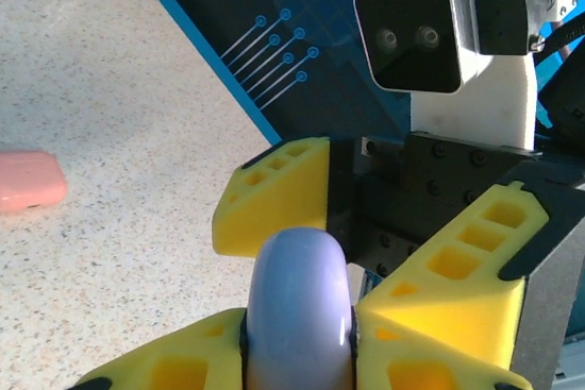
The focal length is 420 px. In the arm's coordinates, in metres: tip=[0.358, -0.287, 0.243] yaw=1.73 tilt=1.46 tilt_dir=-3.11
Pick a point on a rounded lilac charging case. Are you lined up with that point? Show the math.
Rounded lilac charging case: at (298, 322)
Spot straight below the gripper: below the picture
Gap right in the picture ≈ -0.017 m
Gap up in the picture ≈ -0.012 m (as if seen from straight overhead; perspective puts the point's pixel above the landing spot)
Picture right, in the arm's axes = (cos(yaw), sin(yaw)) = (cos(1.73), sin(1.73)) = (-0.159, 0.987)
Picture up, in the arm's axes = (-sin(yaw), cos(yaw)) = (-0.987, -0.159)
Move = gap right * picture right + gap up * picture up = -0.017 * (-0.159, 0.987) + (-0.012) * (-0.987, -0.159) = (0.015, -0.015) m
Goal = tip + move = (0.358, -0.287) + (0.015, -0.015) = (0.373, -0.302) m
Distance to move = sqrt(0.015^2 + (-0.015)^2) = 0.021 m
Lined up (within 0.02 m)? 0.021 >= 0.02, so no
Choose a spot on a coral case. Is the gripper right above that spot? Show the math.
Coral case: at (16, 180)
Spot straight below the gripper: below the picture
Gap right in the picture ≈ -0.069 m
Gap up in the picture ≈ 0.172 m
Picture right, in the arm's axes = (cos(yaw), sin(yaw)) = (cos(1.73), sin(1.73)) = (-0.159, 0.987)
Picture up, in the arm's axes = (-sin(yaw), cos(yaw)) = (-0.987, -0.159)
Move = gap right * picture right + gap up * picture up = -0.069 * (-0.159, 0.987) + 0.172 * (-0.987, -0.159) = (-0.159, -0.095) m
Goal = tip + move = (0.358, -0.287) + (-0.159, -0.095) = (0.199, -0.382) m
Distance to move = sqrt((-0.159)^2 + (-0.095)^2) = 0.185 m
Lined up (within 0.02 m)? 0.185 >= 0.02, so no
